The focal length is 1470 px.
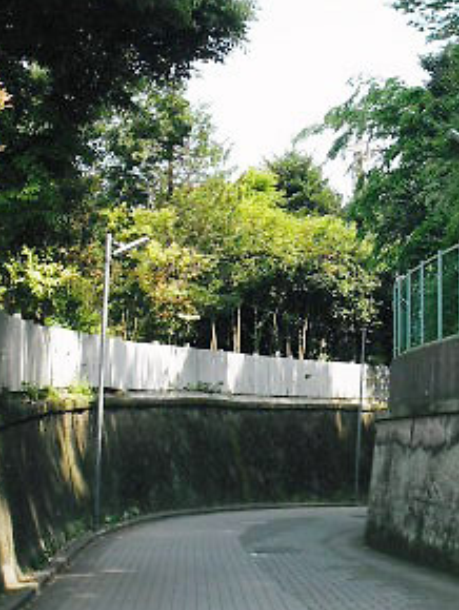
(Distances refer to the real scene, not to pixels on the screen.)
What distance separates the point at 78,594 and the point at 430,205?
18948 millimetres

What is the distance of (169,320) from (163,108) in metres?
7.63

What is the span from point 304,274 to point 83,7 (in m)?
40.1

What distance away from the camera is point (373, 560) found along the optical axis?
2580 cm

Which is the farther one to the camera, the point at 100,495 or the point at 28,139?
the point at 100,495

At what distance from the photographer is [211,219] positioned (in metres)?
59.3

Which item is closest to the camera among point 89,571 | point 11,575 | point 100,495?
point 11,575

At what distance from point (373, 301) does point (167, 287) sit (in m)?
19.9

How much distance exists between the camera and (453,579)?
72.1 ft

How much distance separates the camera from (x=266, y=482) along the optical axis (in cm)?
5313

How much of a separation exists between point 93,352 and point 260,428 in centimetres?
1687

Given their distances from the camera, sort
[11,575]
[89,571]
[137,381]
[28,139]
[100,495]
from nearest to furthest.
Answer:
[11,575] < [89,571] < [28,139] < [100,495] < [137,381]

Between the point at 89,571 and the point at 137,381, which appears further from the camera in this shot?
the point at 137,381

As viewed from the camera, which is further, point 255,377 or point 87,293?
point 255,377

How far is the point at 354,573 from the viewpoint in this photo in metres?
22.4

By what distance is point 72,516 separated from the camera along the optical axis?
100 feet

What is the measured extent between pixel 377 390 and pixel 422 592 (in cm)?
4298

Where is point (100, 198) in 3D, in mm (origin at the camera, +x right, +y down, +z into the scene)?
(-4149, -3412, 47312)

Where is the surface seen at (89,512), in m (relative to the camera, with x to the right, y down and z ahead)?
(-3.29, 4.86, 35.46)

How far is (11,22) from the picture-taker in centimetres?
2718

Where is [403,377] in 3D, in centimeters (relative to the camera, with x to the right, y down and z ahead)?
(342, 142, 2910)

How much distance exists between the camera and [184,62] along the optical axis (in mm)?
29657

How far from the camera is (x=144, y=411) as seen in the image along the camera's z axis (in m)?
44.2
